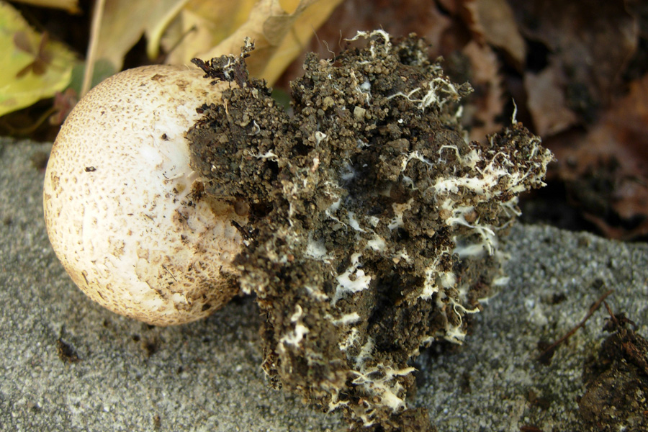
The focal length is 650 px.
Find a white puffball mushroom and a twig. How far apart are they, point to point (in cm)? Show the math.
White puffball mushroom: at (140, 201), depth ≈ 10.8 cm
Twig: at (569, 334), depth ≈ 12.6 cm
Difference across the image ≈ 8.2 cm
Depth difference = 12.6 - 10.8 = 1.8 cm
Distance = sqrt(difference across the image^2 + depth difference^2) = sqrt(8.2^2 + 1.8^2) = 8.4 cm
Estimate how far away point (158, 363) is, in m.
0.13
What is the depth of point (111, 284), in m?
0.11
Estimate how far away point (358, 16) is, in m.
0.17
